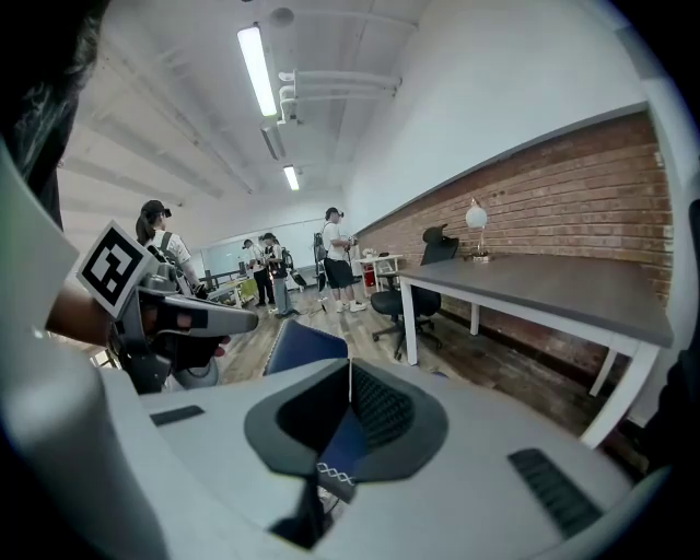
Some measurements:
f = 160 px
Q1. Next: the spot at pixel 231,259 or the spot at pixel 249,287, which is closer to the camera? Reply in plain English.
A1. The spot at pixel 231,259 and the spot at pixel 249,287 differ in depth, and the closer of them is the spot at pixel 249,287.

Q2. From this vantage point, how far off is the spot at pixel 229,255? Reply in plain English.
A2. From where the picture was taken, the spot at pixel 229,255 is about 14.7 feet away.

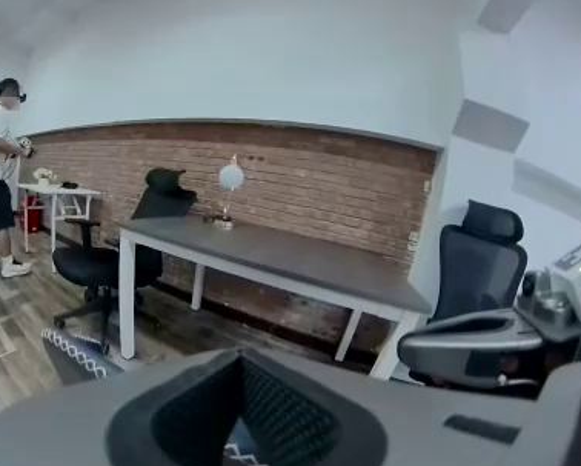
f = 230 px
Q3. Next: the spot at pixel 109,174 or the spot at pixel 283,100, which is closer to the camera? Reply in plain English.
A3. The spot at pixel 109,174 and the spot at pixel 283,100 differ in depth, and the closer of them is the spot at pixel 283,100.

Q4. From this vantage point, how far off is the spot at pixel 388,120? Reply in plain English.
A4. From where the picture was taken, the spot at pixel 388,120 is about 3.9 feet away.

